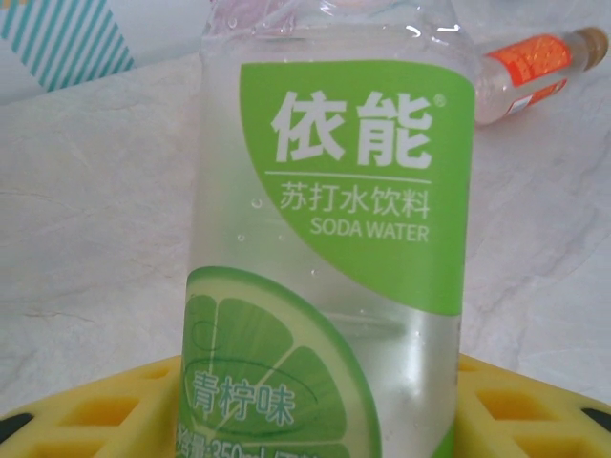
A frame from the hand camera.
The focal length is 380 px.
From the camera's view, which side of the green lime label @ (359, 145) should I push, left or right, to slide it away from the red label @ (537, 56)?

Right.

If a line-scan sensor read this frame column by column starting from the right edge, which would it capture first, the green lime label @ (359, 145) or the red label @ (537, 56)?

The red label.

